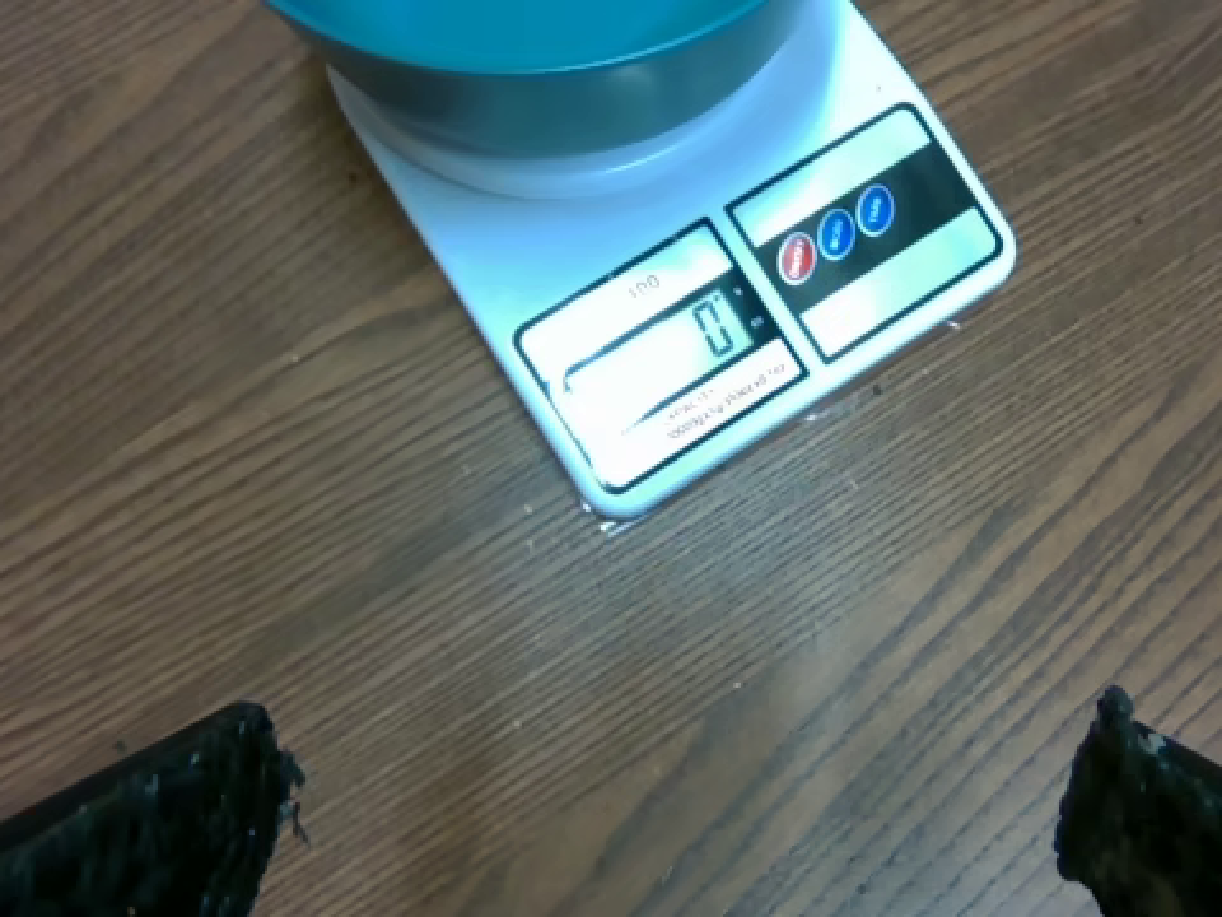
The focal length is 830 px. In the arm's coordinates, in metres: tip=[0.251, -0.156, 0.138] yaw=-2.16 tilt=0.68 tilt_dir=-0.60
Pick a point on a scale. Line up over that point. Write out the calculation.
Scale: at (696, 271)
Where the gripper would land: (681, 689)
Gap right in the picture: about 0.003 m
Gap up in the picture: about 0.118 m
Picture right, in the arm's axes = (cos(yaw), sin(yaw)) = (cos(-2.16), sin(-2.16)) = (-0.556, -0.831)
Picture up, in the arm's axes = (-sin(yaw), cos(yaw)) = (0.831, -0.556)
Move = gap right * picture right + gap up * picture up = 0.003 * (-0.556, -0.831) + 0.118 * (0.831, -0.556) = (0.096, -0.068) m
New position = tip + move = (0.251, -0.156) + (0.096, -0.068) = (0.347, -0.224) m
Distance to move = sqrt(0.096^2 + (-0.068)^2) = 0.118 m
Lined up before the move (within 0.02 m)? 0.118 >= 0.02, so no
